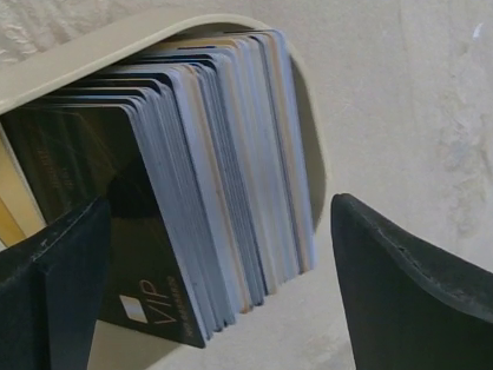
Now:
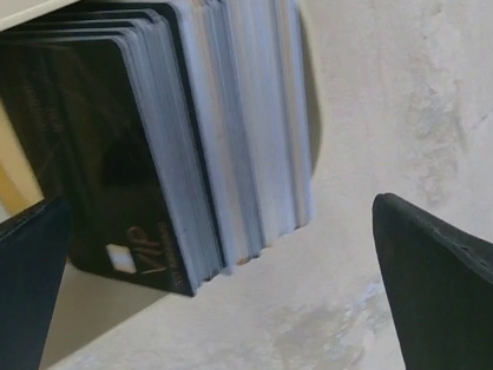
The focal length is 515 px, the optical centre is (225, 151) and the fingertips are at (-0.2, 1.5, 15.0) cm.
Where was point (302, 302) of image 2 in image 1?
[336, 333]
